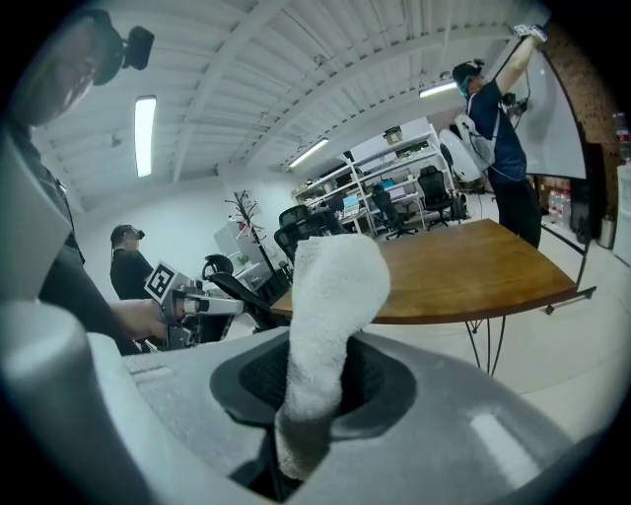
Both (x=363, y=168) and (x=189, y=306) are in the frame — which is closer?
(x=189, y=306)

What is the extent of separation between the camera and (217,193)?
97.72 inches

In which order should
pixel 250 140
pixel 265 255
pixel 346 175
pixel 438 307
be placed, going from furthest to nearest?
pixel 346 175 → pixel 250 140 → pixel 265 255 → pixel 438 307

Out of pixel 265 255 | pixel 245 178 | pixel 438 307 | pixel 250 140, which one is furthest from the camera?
pixel 245 178

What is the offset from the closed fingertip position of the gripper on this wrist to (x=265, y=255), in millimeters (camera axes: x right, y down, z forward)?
(-652, -16, 1748)

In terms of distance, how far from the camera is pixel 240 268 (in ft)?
5.576

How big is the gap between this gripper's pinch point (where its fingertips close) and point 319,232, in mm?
1305

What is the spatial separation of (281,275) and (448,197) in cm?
315.2

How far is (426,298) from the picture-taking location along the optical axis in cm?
31.5

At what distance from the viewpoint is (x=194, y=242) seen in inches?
81.48

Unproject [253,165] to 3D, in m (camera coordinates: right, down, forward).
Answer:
(-1.522, -2.119, 3.133)

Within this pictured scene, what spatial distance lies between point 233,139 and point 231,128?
0.301 metres

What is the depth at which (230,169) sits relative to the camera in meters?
2.664

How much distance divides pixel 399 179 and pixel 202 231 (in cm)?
443.8

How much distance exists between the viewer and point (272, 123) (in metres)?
2.078

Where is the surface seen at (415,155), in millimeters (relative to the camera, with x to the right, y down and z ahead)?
(1992, -1979, 2372)

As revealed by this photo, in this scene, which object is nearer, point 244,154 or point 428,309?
point 428,309

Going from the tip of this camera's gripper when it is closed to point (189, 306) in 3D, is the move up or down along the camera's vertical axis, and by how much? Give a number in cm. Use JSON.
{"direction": "down", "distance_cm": 4.0}

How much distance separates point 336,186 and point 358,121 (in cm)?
166.9

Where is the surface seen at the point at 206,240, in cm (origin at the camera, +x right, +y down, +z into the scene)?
(-190.1, -22.2, 221.9)

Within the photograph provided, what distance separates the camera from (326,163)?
406.8 cm

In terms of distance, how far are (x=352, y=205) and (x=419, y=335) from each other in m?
2.515

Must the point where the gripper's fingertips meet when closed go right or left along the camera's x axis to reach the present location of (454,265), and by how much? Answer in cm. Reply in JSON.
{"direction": "right", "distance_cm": 42.4}

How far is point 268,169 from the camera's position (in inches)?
136.66

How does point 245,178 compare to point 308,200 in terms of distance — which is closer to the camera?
point 245,178

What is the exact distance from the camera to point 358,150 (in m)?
3.746

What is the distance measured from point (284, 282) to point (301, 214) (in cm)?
107.9
